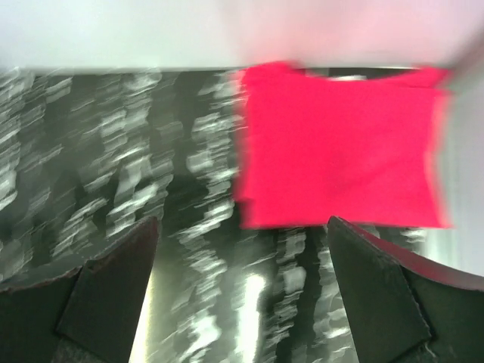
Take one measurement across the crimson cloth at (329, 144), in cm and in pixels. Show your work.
True size ≈ 25.6 cm
Endpoints: (238, 145), (438, 144)
Apparent size = sqrt((438 - 238)^2 + (145 - 144)^2) = 200 px
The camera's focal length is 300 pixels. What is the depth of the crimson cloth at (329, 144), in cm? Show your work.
Depth = focal length * true size / apparent size = 300 * 25.6 / 200 = 38.4 cm
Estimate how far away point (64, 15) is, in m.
0.332
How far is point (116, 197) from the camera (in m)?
0.407
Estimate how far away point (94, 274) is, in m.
0.088
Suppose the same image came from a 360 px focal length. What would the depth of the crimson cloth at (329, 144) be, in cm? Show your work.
Depth = focal length * true size / apparent size = 360 * 25.6 / 200 = 46.1 cm
